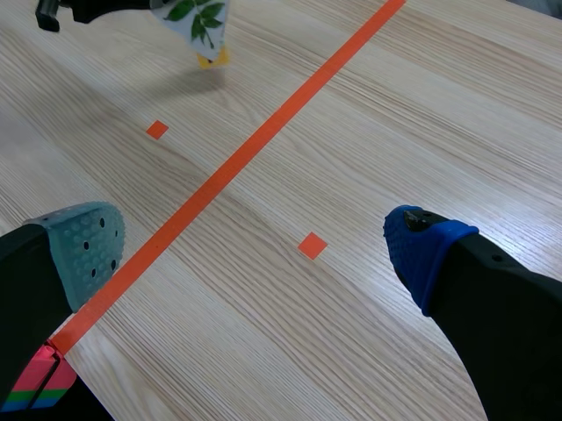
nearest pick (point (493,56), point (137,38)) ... point (493,56)
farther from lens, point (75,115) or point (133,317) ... point (75,115)
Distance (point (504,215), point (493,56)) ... 200mm
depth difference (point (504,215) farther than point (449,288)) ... 226mm
